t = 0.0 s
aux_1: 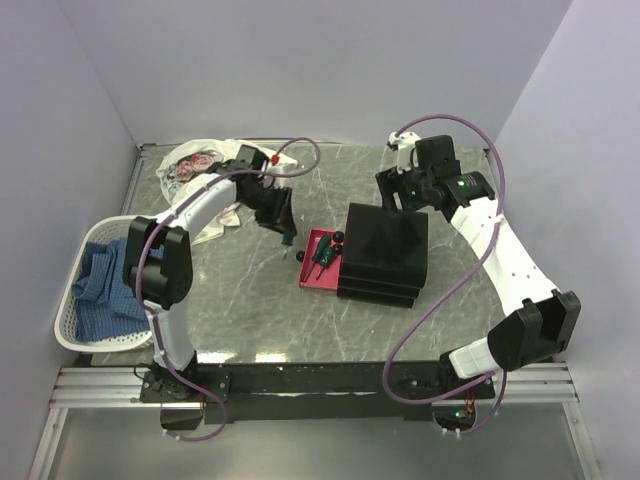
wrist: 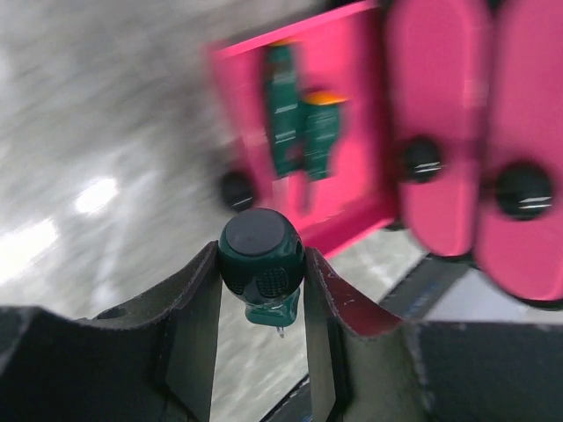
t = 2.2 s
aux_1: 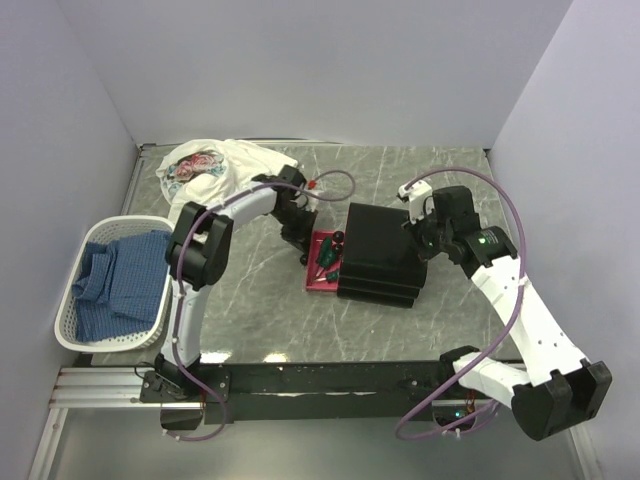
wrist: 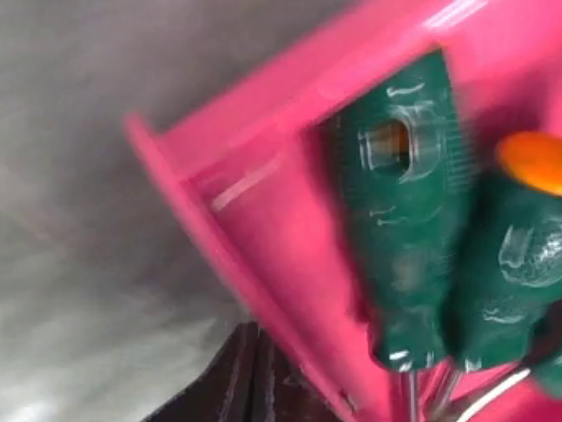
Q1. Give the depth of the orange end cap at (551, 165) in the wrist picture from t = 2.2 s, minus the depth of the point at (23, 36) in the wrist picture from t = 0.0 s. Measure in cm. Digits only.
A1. -3.1

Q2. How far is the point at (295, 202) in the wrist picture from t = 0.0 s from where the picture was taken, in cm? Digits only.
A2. 27.6

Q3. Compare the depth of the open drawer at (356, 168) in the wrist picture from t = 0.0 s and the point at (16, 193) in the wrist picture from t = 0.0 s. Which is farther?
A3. open drawer at (356, 168) in the wrist picture from t = 0.0 s

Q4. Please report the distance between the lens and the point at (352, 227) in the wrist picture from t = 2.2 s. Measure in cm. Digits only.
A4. 13.0

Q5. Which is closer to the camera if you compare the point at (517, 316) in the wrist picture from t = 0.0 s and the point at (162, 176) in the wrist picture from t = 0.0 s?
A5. point at (162, 176) in the wrist picture from t = 0.0 s

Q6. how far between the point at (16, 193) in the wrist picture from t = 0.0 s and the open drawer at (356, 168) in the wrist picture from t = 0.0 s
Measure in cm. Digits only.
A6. 23.7

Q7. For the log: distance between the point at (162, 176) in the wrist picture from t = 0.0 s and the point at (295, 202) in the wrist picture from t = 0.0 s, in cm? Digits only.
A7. 10.5

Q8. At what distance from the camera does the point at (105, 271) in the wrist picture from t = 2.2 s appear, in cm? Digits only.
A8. 13.6

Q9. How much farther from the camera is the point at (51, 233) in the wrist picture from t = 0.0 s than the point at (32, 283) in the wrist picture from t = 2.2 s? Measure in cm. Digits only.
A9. 6.8

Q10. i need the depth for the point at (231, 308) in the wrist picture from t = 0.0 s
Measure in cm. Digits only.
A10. 29.9

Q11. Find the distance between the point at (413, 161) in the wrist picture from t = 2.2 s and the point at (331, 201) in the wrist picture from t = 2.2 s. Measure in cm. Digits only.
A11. 2.9

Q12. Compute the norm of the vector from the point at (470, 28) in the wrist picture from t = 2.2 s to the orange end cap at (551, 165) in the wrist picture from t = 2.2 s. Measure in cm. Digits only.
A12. 3.2

